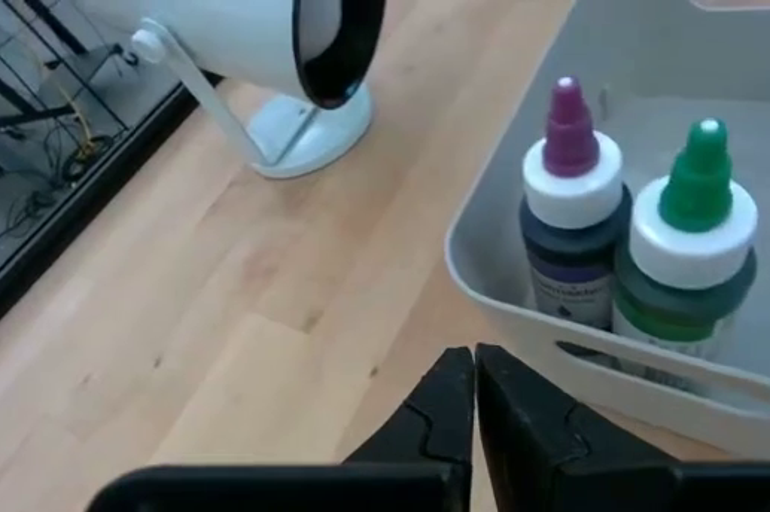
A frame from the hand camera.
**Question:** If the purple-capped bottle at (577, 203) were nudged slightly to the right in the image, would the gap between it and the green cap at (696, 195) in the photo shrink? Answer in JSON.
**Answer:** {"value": "yes"}

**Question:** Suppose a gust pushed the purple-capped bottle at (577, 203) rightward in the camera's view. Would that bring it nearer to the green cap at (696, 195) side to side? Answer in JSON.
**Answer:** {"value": "yes"}

